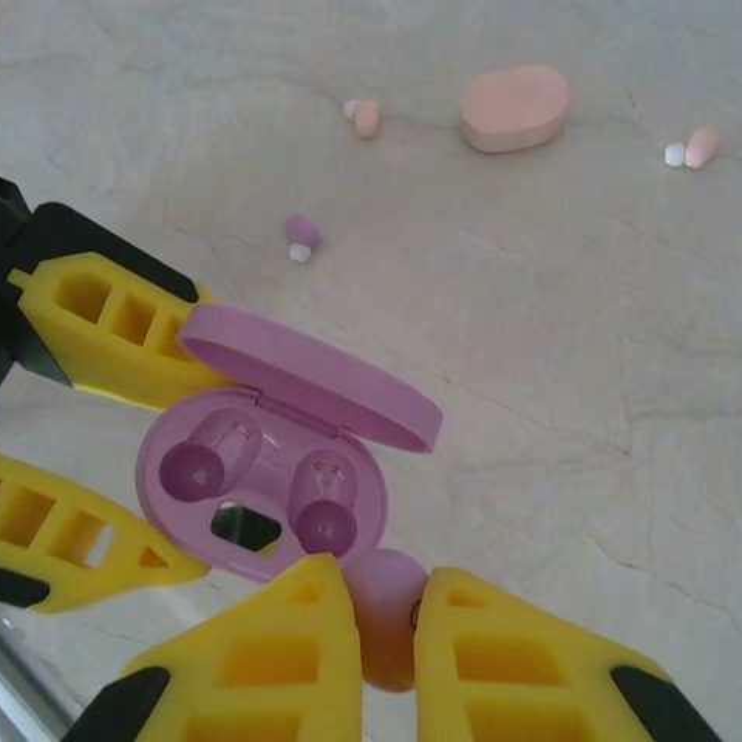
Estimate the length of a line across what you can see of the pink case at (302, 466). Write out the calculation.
True size ≈ 5.6 cm
Opposite edges: (164, 411), (386, 500)
Apparent size = √((386 - 164)² + (500 - 411)²) = 239 px
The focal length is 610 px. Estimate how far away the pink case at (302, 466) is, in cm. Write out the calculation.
Distance from the camera = focal length · true size / apparent size = 610 · 5.6 / 239 = 14.3 cm
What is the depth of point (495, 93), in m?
0.33
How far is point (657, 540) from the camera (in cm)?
28.9
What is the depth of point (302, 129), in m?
0.37
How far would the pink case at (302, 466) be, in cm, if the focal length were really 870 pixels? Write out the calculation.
Distance from the camera = focal length · true size / apparent size = 870 · 5.6 / 239 = 20.4 cm
